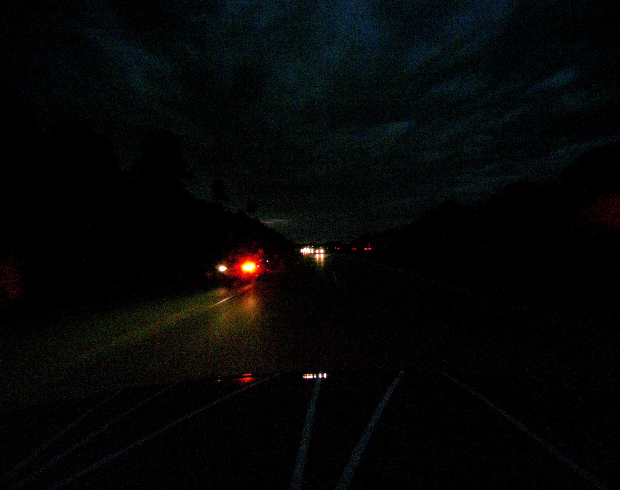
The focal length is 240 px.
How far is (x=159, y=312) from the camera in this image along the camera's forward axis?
7.03m

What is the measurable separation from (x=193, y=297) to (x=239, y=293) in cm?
162

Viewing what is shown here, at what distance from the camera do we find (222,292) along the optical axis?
9.86 m

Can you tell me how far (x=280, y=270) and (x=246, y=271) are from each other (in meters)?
6.81

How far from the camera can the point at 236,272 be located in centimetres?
1196

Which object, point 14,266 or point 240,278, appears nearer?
point 240,278

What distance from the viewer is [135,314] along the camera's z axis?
6.84m

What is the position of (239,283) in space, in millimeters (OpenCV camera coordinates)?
(-3528, 1943, 12448)

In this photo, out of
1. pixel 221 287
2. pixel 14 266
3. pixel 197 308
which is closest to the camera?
pixel 197 308

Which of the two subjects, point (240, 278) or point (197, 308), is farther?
point (240, 278)

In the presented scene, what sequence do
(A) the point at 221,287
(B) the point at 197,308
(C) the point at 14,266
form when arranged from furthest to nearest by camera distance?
1. (C) the point at 14,266
2. (A) the point at 221,287
3. (B) the point at 197,308

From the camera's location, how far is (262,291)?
32.1 feet

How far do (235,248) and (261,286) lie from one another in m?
54.0

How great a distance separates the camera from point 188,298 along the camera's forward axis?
29.5 feet

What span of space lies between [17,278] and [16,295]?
5780 mm

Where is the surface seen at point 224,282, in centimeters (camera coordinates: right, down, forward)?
(-434, 192, 1260)

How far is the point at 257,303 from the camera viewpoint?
7.60 metres

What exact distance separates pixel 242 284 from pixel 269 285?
1.69 metres

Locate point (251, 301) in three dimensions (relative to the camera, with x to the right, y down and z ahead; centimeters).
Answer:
(-189, 185, 800)

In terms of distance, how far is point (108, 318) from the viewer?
6620 mm

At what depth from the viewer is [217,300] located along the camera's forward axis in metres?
8.25

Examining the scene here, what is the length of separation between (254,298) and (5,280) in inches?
656

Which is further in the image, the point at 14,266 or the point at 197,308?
the point at 14,266
